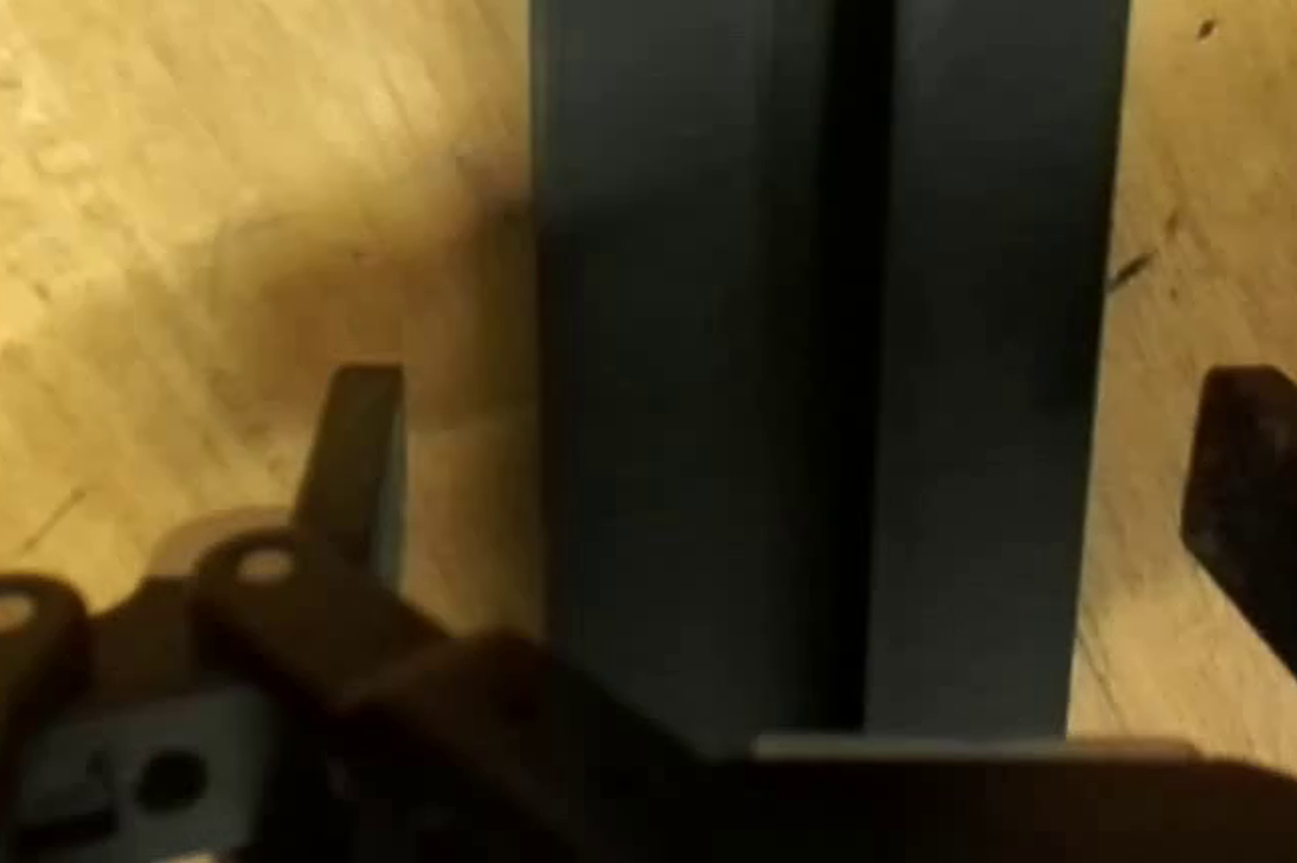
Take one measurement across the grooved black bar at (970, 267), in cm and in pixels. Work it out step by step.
Physical size ≈ 2.4 cm
Edges: (888, 262), (1102, 275)
Size in the image = √((1102 - 888)² + (275 - 262)²) = 214 px
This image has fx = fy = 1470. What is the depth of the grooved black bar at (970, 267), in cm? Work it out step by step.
Distance from the camera = focal length × physical size / size in the image = 1470 × 2.4 / 214 = 16.5 cm
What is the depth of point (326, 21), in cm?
16.7
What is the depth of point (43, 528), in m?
0.181
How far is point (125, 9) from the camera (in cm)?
16.5
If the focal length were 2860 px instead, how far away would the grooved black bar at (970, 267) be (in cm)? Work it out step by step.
Distance from the camera = focal length × physical size / size in the image = 2860 × 2.4 / 214 = 32.1 cm
